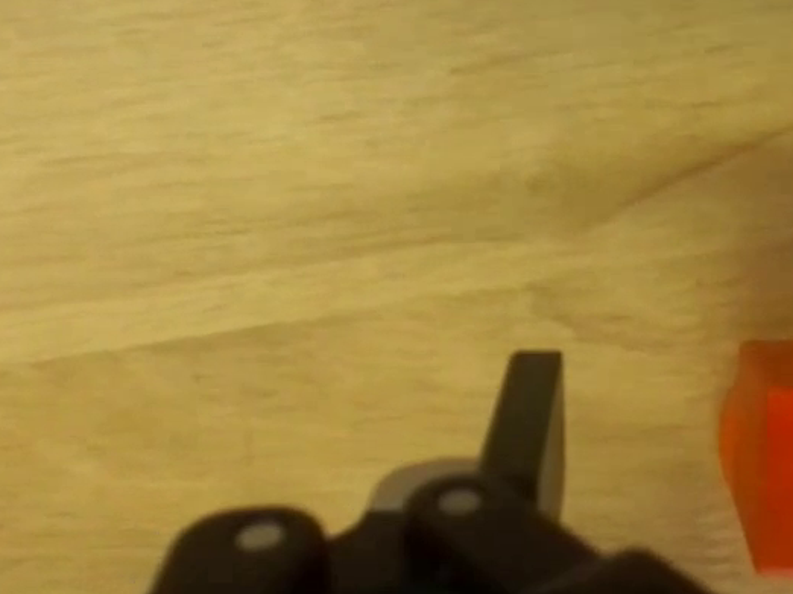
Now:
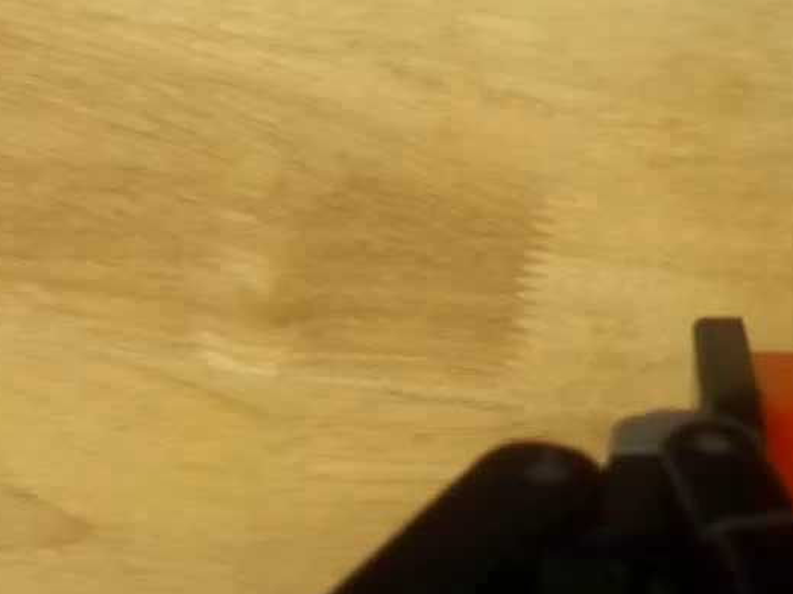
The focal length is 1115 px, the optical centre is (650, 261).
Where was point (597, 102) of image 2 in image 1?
out of view
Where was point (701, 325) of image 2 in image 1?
on the gripper
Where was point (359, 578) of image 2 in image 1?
on the gripper
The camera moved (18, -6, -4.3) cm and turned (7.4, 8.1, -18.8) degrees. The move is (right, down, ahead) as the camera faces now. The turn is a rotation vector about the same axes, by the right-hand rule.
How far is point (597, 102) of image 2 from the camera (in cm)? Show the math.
Match in image 1: out of view, so can't triangulate
Estimated depth: about 25.8 cm
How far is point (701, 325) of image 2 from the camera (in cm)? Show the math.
Match in image 1: it moves with the camera, so can't triangulate
Estimated depth: about 16.5 cm
